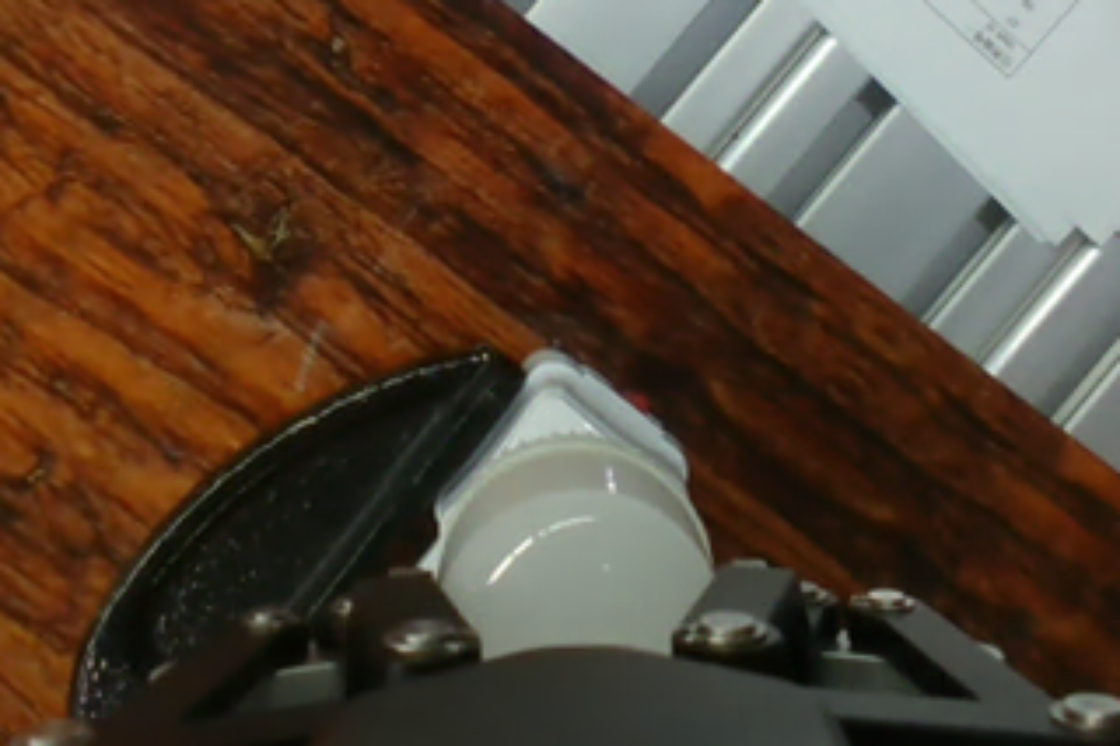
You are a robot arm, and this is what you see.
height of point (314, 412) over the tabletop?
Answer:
1.8 cm.
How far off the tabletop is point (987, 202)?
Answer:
0.0 cm.
